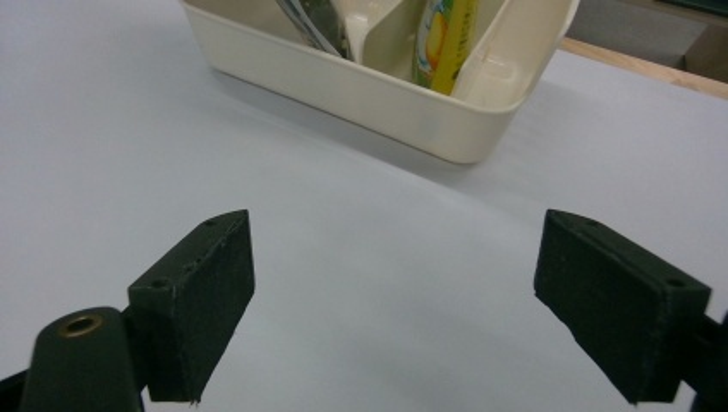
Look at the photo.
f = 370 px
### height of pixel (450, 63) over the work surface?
Relative to the work surface, the height of pixel (450, 63) is 62 mm.

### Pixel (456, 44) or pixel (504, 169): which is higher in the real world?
The one that's higher is pixel (456, 44).

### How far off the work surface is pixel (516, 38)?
Relative to the work surface, the height of pixel (516, 38) is 28 mm.

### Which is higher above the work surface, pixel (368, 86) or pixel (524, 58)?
The one that's higher is pixel (368, 86).

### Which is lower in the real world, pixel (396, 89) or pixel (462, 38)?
The one that's lower is pixel (396, 89).

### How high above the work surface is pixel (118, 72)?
Measured up from the work surface, pixel (118, 72) is at 0 mm.

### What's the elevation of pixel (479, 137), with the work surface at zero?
Measured up from the work surface, pixel (479, 137) is at 30 mm.

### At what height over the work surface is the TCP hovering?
To bring its tips level with the work surface, the hand must descend 69 mm.

